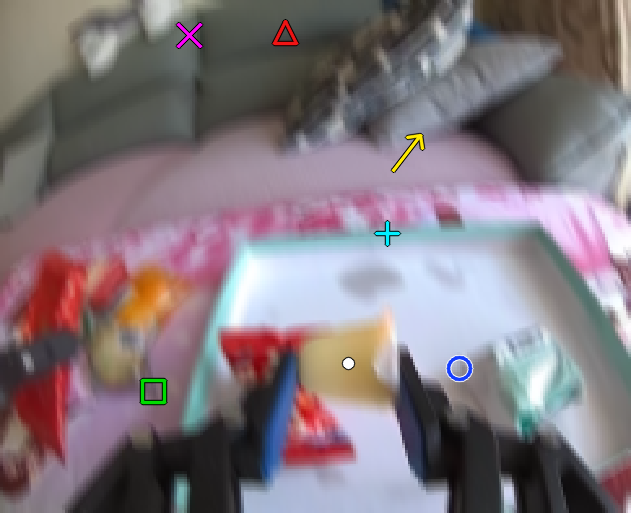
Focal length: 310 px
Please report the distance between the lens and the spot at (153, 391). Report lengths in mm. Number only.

204

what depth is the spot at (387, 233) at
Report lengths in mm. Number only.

273

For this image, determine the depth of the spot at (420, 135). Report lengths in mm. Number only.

484

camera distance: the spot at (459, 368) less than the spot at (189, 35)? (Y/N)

Y.

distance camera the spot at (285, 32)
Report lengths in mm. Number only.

805

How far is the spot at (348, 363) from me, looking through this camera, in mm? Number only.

105

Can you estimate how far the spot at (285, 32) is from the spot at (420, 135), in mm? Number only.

661

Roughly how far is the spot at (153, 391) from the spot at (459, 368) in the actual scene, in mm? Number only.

227

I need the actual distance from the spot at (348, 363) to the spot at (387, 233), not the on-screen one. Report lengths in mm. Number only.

186

